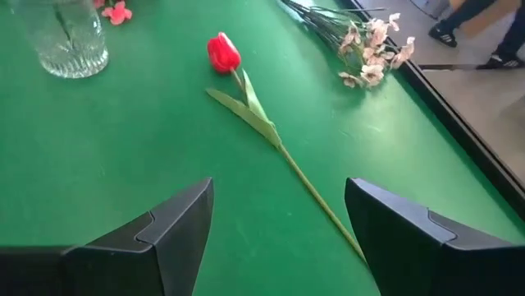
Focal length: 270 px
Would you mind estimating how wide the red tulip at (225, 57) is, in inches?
approximately 1.3 inches
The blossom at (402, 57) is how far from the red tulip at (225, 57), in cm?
approximately 26.0 centimetres
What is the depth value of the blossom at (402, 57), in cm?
approximately 38.4 centimetres
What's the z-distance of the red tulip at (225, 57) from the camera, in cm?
approximately 30.3 centimetres
